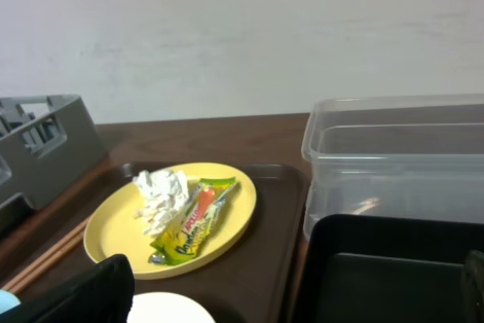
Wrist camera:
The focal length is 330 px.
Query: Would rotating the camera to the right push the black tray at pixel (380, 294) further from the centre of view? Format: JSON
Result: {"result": "no"}
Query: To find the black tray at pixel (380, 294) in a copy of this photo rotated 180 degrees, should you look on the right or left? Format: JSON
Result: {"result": "left"}
